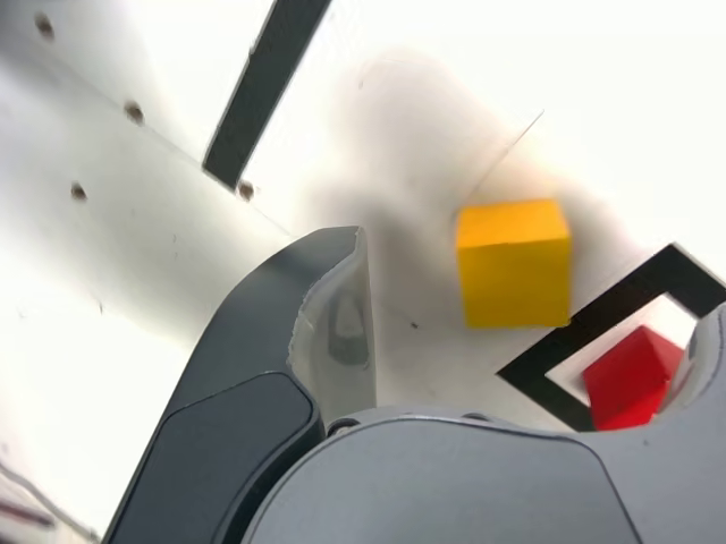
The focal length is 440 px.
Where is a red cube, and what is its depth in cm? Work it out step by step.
Position in the image: (629, 380)
Endpoints: (592, 414), (678, 347)
Apparent span = √((678 − 592)² + (414 − 347)²) = 109 px
Real span ≈ 5.0 cm
Distance from the camera = focal length × real span / apparent span = 440 × 5.0 / 109 = 20.2 cm
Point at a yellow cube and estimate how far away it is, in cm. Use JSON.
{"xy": [513, 244], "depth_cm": 16.0}
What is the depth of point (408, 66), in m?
0.175
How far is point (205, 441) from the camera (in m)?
0.067
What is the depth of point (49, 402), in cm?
36.5
